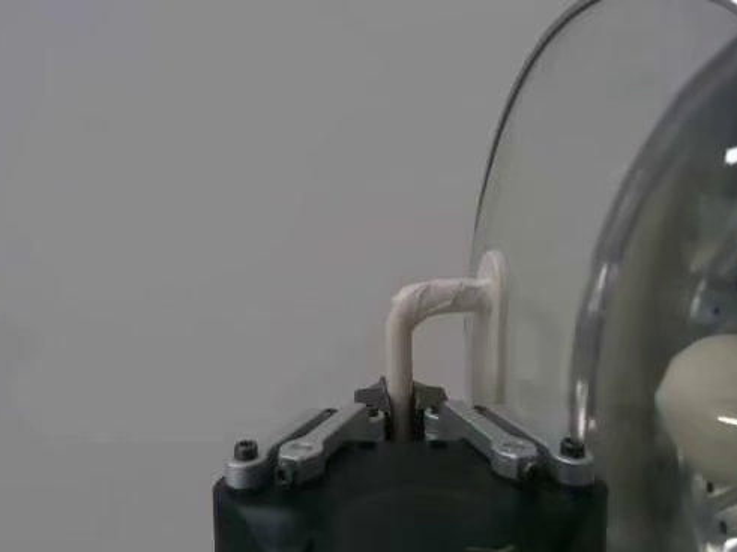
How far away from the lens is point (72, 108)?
51.0 cm

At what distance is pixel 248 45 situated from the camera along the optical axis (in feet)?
1.742

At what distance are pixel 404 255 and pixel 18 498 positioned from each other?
44.3 cm

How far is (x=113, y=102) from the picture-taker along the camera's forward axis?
514 millimetres

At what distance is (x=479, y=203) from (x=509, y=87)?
0.134 m

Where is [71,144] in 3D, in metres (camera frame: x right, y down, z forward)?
(-0.306, -0.135, 0.506)

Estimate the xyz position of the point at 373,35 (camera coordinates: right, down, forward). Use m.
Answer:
(0.005, -0.263, 0.538)

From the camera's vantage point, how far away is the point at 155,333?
0.491m

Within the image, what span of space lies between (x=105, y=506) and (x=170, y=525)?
0.065m

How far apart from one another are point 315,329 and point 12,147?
36.1cm

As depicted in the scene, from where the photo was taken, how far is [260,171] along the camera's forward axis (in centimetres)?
51.5

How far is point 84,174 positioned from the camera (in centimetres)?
50.3

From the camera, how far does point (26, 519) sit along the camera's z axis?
0.467 m

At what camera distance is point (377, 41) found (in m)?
0.537

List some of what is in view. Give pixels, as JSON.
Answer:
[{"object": "cover", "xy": [592, 195]}]

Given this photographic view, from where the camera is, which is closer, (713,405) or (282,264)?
(713,405)
